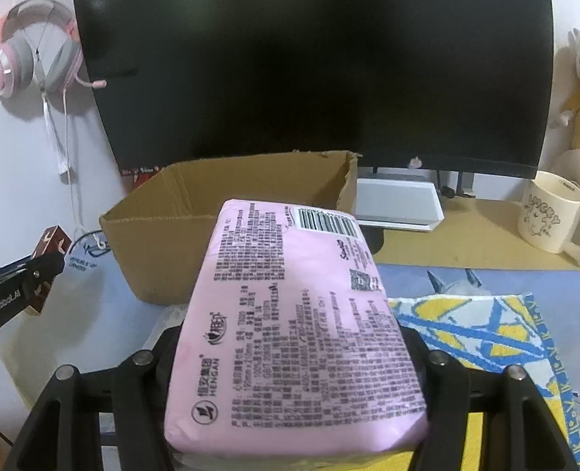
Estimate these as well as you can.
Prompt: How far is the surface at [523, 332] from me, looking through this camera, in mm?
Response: 185 millimeters.

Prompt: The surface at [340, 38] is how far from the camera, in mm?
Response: 228 millimeters.

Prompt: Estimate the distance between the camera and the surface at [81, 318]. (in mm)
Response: 265 millimeters.

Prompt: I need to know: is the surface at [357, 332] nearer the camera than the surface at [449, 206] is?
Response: Yes.

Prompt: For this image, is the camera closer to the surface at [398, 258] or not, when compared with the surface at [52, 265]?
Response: No.

